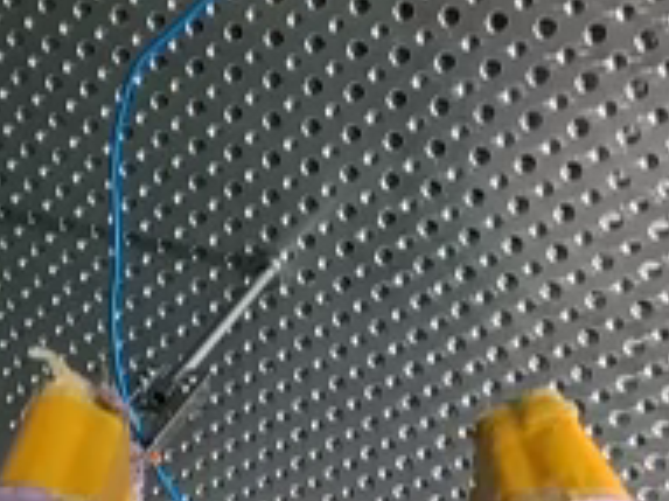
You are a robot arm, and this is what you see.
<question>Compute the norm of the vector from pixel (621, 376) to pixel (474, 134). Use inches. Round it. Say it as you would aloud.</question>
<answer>five inches</answer>
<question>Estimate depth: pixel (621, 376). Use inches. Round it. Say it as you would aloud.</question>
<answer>twenty inches</answer>
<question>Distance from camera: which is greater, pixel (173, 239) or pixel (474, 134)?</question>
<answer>pixel (173, 239)</answer>
